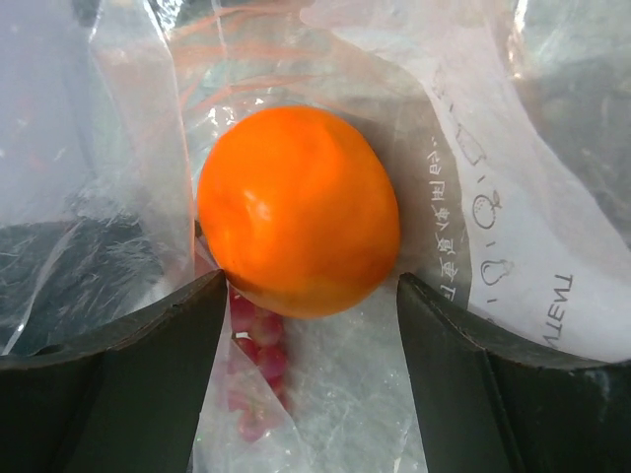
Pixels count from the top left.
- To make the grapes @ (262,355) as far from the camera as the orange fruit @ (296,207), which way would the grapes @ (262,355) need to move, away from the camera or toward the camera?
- toward the camera
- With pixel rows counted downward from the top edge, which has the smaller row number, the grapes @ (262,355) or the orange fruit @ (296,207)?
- the orange fruit
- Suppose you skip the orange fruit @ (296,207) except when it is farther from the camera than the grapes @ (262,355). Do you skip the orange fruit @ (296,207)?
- yes
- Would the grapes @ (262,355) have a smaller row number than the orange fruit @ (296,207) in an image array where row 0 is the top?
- no
